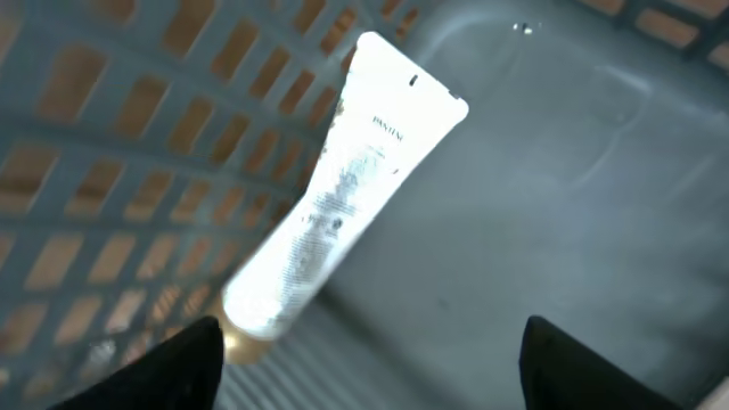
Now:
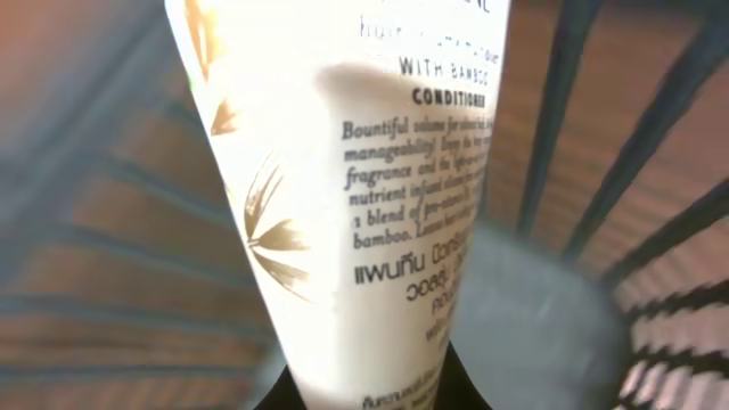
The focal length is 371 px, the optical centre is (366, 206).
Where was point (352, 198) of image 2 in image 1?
moved
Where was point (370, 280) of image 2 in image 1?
moved
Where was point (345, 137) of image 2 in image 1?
moved
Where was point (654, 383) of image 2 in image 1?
out of view
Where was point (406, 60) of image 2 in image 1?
moved
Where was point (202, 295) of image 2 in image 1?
[187, 132]
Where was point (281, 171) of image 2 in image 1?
moved
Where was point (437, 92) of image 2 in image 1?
moved
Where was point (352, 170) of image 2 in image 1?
moved
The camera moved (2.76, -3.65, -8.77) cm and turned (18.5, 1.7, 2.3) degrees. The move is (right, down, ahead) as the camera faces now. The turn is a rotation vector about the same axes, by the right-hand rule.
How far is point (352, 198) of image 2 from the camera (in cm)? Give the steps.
Same point in image 1: it moved, so can't triangulate
Depth by eye: about 5.5 cm
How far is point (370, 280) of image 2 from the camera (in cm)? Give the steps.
Same point in image 1: it moved, so can't triangulate
Depth by eye: about 5.7 cm
